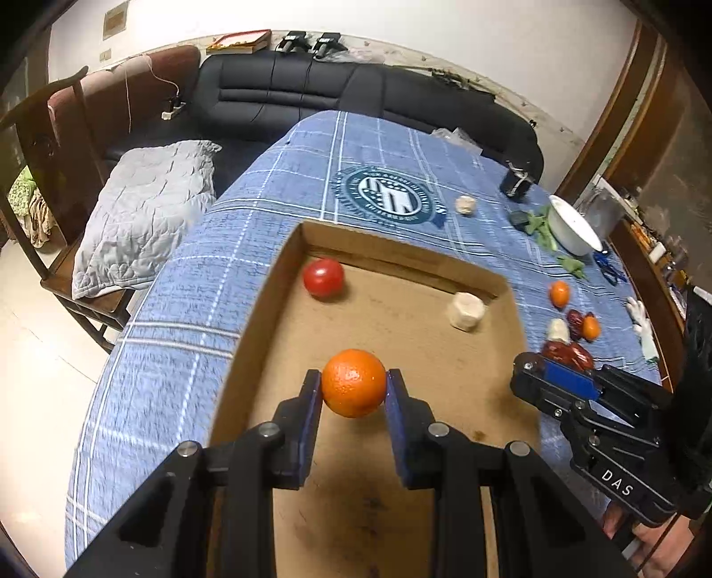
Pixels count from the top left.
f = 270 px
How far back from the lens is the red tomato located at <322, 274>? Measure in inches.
7.7 in from the camera.

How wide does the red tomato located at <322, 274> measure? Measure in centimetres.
The red tomato located at <322, 274>: about 3.0 cm.

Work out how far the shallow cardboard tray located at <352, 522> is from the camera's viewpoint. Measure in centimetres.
12.4 cm from the camera.

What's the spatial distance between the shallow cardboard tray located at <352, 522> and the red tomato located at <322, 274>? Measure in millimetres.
It comes to 167 mm.

